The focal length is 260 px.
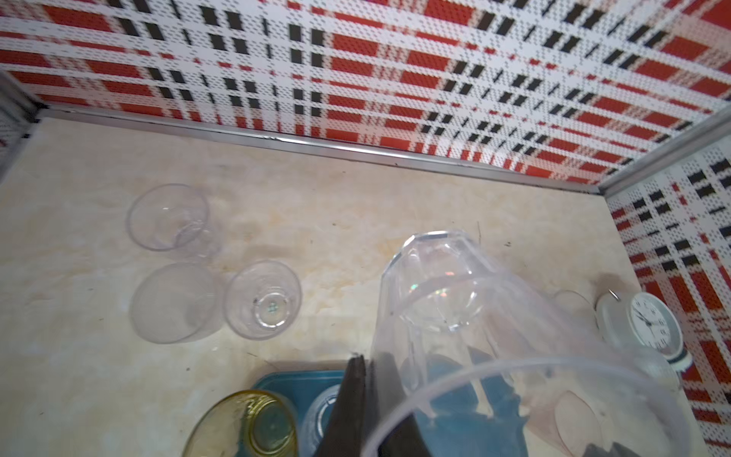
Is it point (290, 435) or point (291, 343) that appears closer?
point (290, 435)

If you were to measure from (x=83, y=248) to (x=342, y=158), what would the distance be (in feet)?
1.31

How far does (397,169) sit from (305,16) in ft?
0.90

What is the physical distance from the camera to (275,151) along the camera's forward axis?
0.47 metres

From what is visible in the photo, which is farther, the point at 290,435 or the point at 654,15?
the point at 654,15

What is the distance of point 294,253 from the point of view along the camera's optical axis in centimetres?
40.9

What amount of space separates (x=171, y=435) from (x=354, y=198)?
38.1cm

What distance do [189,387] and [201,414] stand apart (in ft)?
0.11

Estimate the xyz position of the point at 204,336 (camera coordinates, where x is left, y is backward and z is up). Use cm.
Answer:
(21.8, -33.8, -13.7)

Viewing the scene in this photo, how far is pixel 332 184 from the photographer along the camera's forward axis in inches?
18.58

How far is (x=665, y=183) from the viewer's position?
0.56 m

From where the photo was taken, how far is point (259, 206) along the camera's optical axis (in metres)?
0.43

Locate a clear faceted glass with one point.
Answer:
(435, 285)

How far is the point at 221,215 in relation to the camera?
407 millimetres

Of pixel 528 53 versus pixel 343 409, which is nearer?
pixel 343 409

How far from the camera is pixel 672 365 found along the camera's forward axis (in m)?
0.42

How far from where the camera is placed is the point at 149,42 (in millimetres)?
368

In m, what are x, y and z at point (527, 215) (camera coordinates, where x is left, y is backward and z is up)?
(-0.334, -0.545, 0.021)
